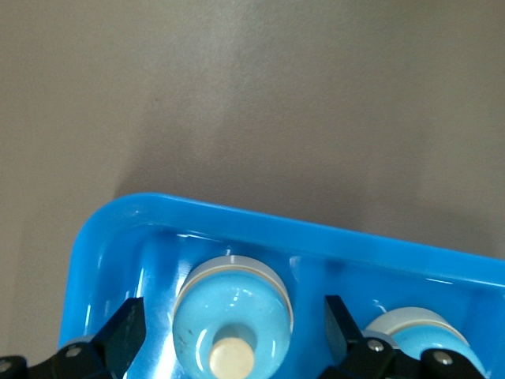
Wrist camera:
- How far is the fingertip position from the bell at (230, 317)? In cm, please. A rough figure will do.
= 3
